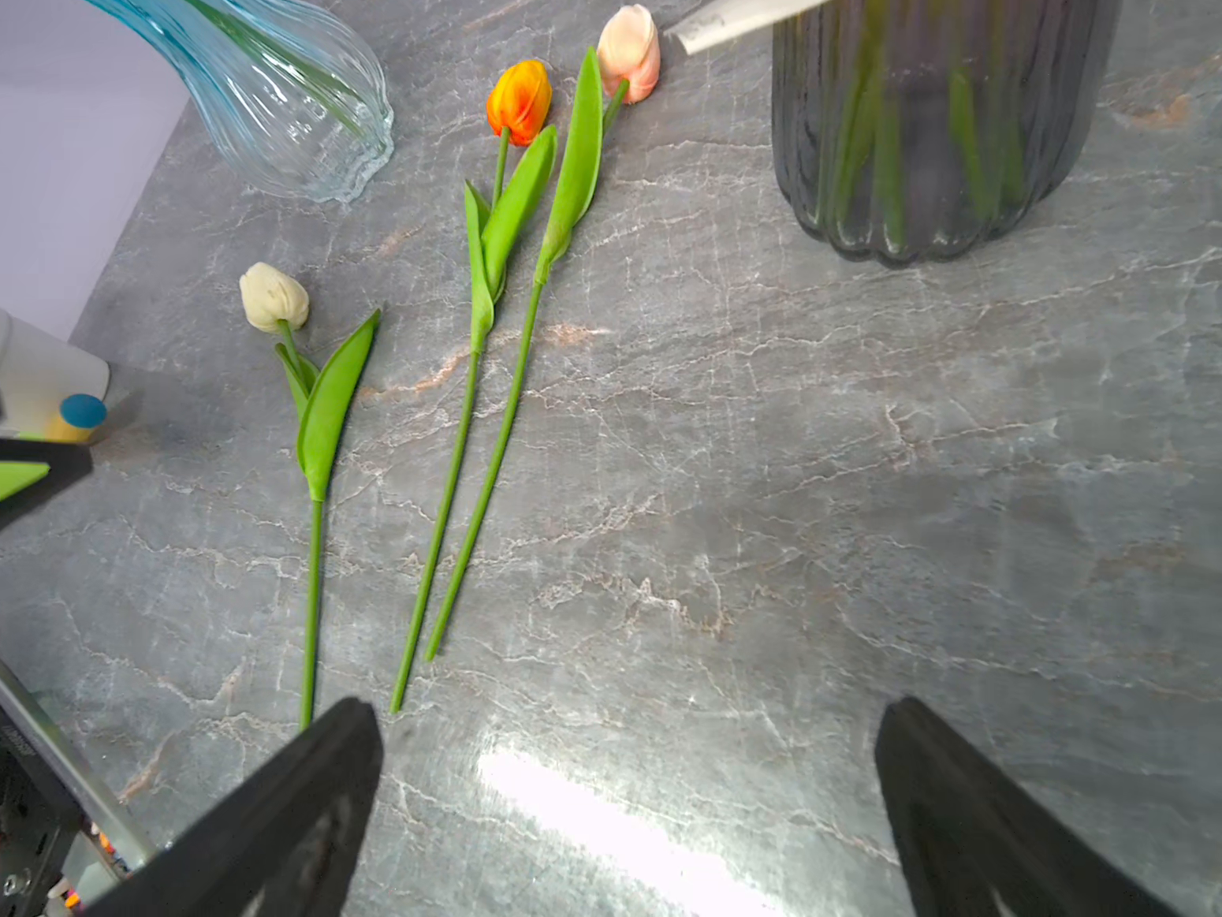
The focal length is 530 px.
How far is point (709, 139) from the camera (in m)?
0.268
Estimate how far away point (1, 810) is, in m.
0.325
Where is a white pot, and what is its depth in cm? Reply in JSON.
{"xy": [38, 370], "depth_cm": 41.0}
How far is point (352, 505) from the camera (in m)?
0.294
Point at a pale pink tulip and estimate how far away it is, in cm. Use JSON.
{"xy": [631, 41], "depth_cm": 27.3}
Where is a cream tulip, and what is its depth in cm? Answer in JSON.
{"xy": [274, 300], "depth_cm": 33.2}
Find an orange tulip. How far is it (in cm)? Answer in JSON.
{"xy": [521, 94], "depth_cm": 30.0}
